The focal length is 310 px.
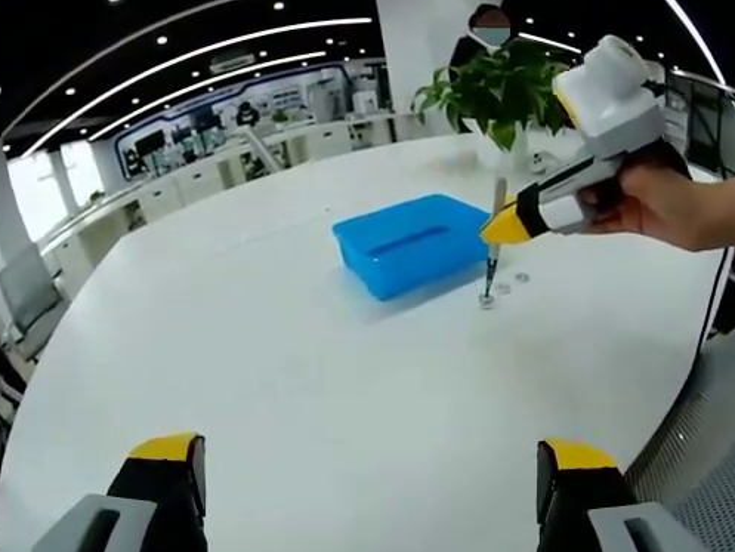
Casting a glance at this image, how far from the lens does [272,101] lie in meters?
4.13

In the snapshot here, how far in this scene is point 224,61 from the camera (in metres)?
3.67

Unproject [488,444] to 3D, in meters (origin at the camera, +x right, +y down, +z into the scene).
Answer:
(0.082, 0.114, 0.178)

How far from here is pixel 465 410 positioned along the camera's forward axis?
205mm

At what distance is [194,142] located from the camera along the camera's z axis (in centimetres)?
400.7

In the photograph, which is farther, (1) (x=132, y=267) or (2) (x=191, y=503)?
(1) (x=132, y=267)

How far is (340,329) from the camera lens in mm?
304

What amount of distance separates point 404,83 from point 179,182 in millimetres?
2399

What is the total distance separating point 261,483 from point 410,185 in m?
0.60

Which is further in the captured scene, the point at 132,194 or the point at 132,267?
the point at 132,194

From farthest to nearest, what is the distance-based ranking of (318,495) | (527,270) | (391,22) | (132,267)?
(391,22) → (132,267) → (527,270) → (318,495)

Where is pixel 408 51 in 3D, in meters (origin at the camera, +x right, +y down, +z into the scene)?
(0.408, -2.286, 2.550)

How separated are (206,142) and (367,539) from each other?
16.873ft

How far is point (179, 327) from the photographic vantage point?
35.1 cm

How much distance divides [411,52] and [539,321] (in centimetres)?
323.1

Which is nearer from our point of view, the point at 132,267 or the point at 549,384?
the point at 549,384

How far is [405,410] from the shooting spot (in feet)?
0.71

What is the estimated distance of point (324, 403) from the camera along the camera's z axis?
0.23 metres

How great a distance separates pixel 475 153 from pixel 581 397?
32.37 inches

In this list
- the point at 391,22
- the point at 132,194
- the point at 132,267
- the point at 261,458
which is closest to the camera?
the point at 261,458

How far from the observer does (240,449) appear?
202 mm

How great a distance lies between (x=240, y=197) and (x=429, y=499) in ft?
2.91

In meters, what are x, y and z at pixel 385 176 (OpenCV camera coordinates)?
(0.043, -0.241, 0.731)
